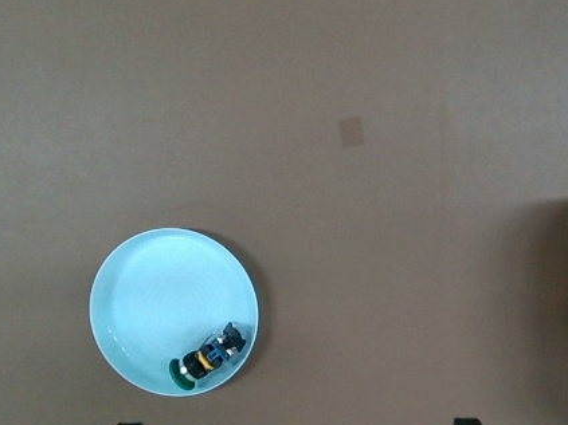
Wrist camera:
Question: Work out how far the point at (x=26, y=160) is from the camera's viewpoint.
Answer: 60.6 centimetres

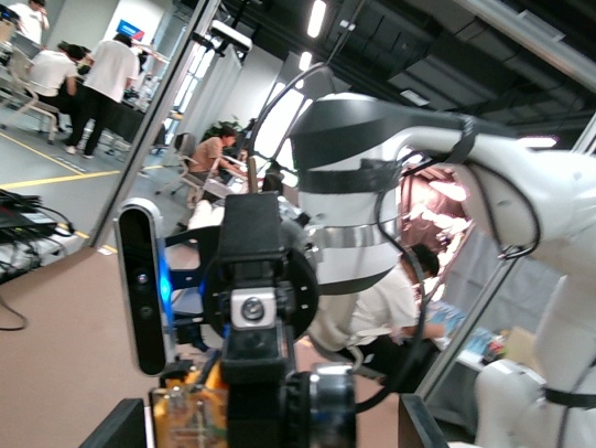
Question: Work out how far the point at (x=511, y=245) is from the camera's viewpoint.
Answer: 53.7 centimetres

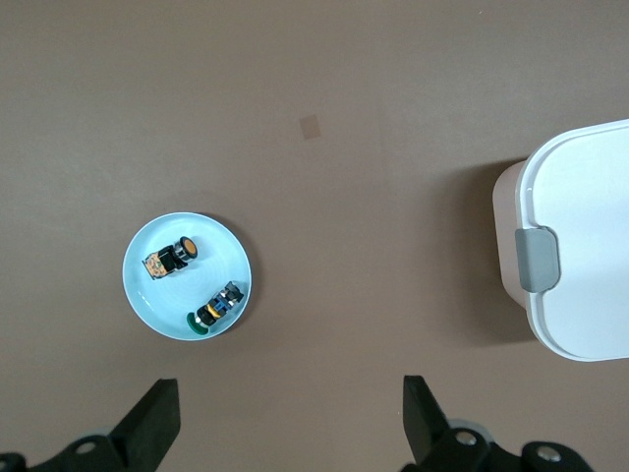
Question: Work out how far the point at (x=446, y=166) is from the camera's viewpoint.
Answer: 51.5 centimetres

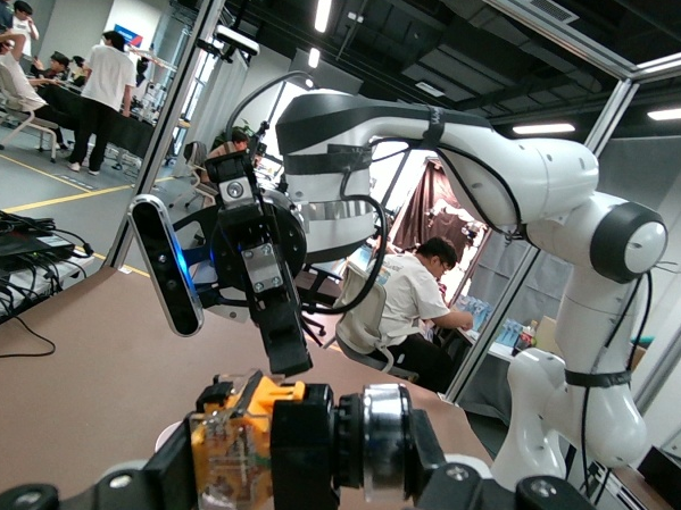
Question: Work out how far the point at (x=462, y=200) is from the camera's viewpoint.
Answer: 61.1 centimetres

